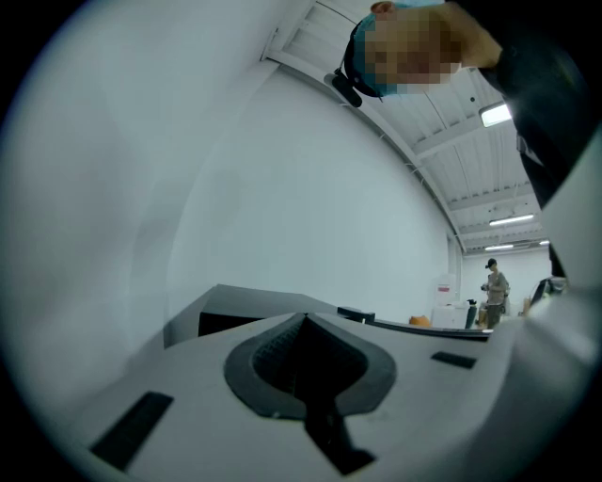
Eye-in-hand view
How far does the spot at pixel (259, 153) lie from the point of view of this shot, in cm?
59.1cm
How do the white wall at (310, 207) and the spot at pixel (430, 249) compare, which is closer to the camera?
The white wall at (310, 207)
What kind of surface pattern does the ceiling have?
The ceiling has a ribbed pattern of parallel lines, crossed by beams.
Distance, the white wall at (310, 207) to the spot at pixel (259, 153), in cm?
36.1cm
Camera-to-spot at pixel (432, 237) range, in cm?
159.6cm
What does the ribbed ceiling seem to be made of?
It seems to be made of corrugated metal sheets.
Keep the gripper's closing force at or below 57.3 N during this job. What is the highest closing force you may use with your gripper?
57.3 N
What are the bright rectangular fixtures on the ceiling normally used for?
Lighting the room
